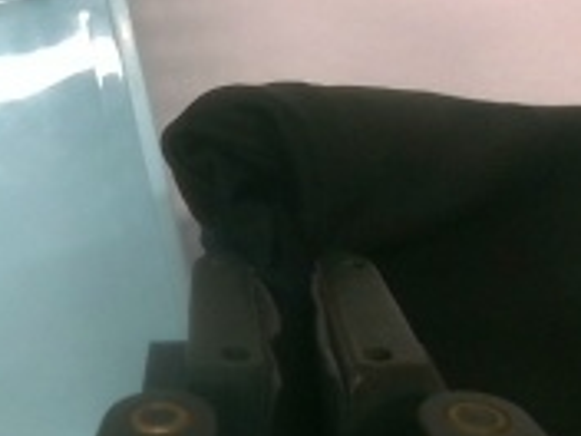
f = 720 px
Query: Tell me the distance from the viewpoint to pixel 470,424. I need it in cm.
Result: about 7.2 centimeters
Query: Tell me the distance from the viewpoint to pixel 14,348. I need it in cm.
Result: about 27.9 centimeters
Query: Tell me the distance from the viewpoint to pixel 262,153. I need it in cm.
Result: about 13.2 centimeters
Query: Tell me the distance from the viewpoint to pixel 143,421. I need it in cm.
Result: about 7.0 centimeters
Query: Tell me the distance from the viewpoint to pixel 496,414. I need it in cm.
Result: about 7.4 centimeters
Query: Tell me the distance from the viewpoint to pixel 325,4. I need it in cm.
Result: about 29.0 centimeters
